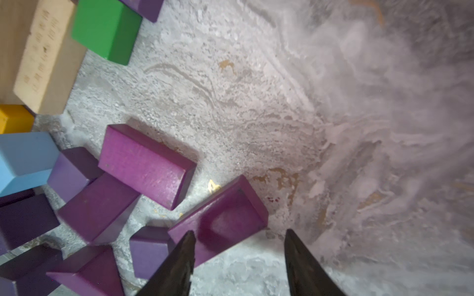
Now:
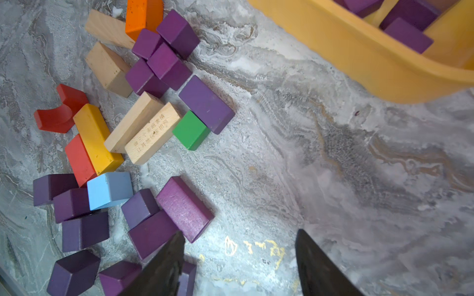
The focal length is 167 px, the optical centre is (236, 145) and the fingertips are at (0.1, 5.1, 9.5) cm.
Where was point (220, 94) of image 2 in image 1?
out of view
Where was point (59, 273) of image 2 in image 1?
out of view
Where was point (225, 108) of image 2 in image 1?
out of view
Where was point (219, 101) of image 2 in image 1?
out of view
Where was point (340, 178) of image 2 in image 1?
[383, 30]
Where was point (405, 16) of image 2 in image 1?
out of view
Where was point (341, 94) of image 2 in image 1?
out of view
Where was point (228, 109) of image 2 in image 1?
out of view
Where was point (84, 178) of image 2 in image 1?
out of view
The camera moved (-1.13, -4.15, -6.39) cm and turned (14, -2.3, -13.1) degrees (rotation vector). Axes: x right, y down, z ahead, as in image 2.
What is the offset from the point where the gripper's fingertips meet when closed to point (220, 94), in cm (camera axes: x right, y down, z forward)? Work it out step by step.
Same point in image 1: out of view, so can't triangulate
Estimated depth ~ 18.9 cm
Right of the camera ~ -1.8 cm
Down from the camera ~ -5.4 cm
From the fingertips = (right, down, depth) - fingertips = (-1.8, -5.4, 18.9) - (0.1, 5.1, 9.5) = (-1.9, -10.5, 9.4) cm
Is that point where the fingertips would close? no
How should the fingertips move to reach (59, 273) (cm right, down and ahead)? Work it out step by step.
Same point in image 1: out of view, so can't triangulate
Estimated depth ~ 17.9 cm
Right of the camera ~ -19.1 cm
Down from the camera ~ 12.9 cm
From the fingertips = (right, down, depth) - fingertips = (-19.1, 12.9, 17.9) - (0.1, 5.1, 9.5) = (-19.2, 7.8, 8.4) cm
Is that point where the fingertips would close? no
